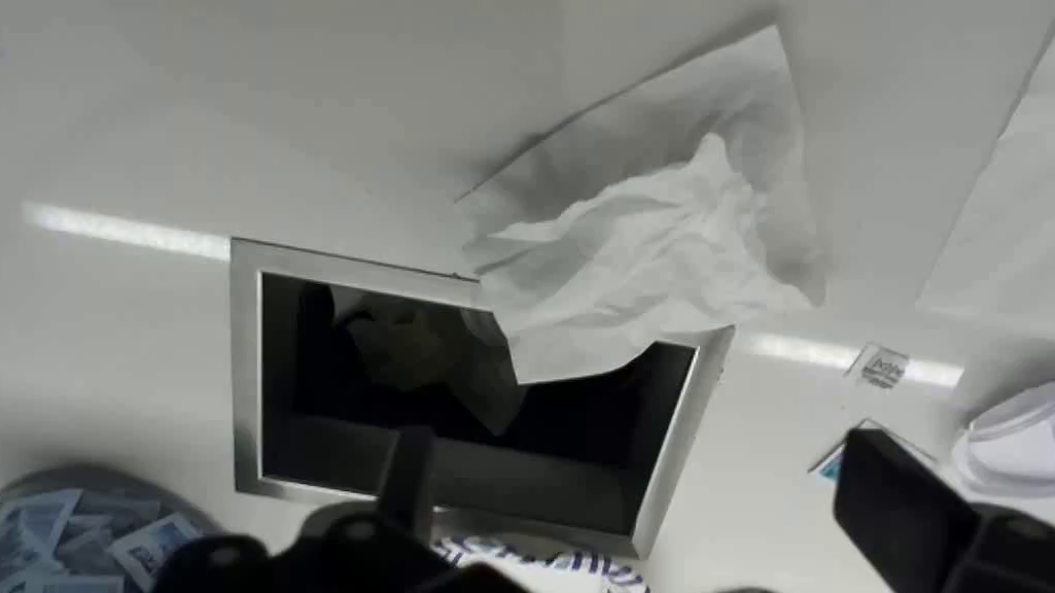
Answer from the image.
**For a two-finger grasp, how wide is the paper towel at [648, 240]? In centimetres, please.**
17.5

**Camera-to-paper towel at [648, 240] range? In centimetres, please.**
39.8

